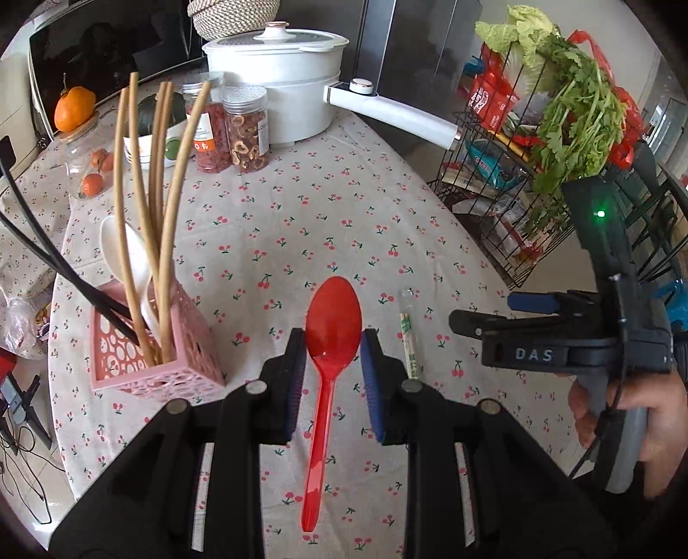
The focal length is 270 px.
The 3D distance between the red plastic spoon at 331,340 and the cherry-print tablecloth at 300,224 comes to 22 cm.
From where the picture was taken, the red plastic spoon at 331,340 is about 12 cm away.
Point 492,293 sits 28 cm from the camera.
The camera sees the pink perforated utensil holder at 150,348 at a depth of 15 cm.
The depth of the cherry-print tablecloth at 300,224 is 31 cm.
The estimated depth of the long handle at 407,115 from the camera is 32 cm.
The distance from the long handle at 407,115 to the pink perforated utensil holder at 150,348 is 40 cm.
